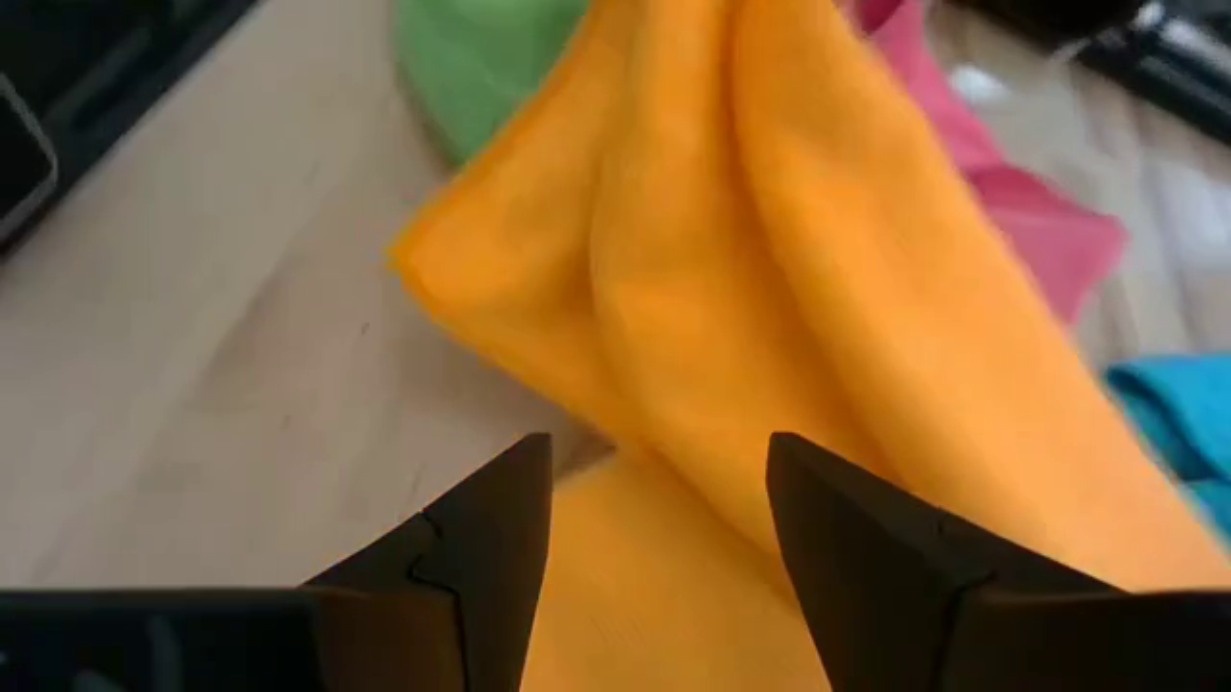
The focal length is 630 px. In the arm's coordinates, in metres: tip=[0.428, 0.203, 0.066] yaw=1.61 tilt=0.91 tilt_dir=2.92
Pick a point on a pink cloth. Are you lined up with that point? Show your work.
Pink cloth: pixel (1066, 239)
Where the gripper would land if lowered vertically: (576, 530)
Gap right in the picture: about 0.219 m
Gap up in the picture: about 0.143 m
Picture right, in the arm's axes = (cos(yaw), sin(yaw)) = (cos(1.61), sin(1.61)) = (-0.039, 0.999)
Picture up, in the arm's axes = (-sin(yaw), cos(yaw)) = (-0.999, -0.039)
Move = gap right * picture right + gap up * picture up = 0.219 * (-0.039, 0.999) + 0.143 * (-0.999, -0.039) = (-0.151, 0.213) m
Target = tip + move = (0.428, 0.203) + (-0.151, 0.213) = (0.277, 0.416) m
Length of the move = sqrt((-0.151)^2 + 0.213^2) = 0.261 m
Lined up (within 0.02 m)? 0.261 >= 0.02, so no
